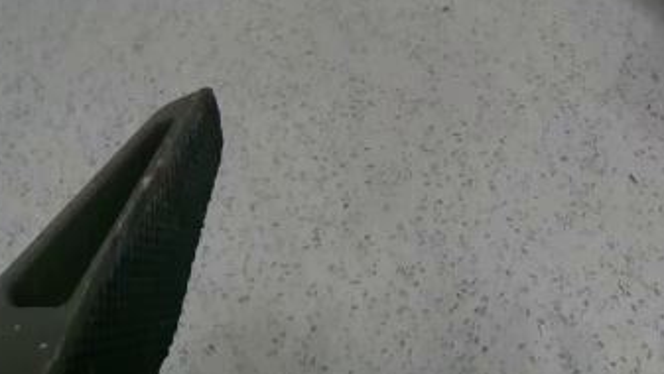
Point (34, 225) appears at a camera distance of 34.1 centimeters.
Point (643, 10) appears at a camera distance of 41.4 centimeters.
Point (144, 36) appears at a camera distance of 44.0 centimeters.
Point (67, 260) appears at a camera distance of 8.7 centimeters.
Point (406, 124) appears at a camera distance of 36.5 centimeters.
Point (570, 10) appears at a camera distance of 42.0 centimeters.
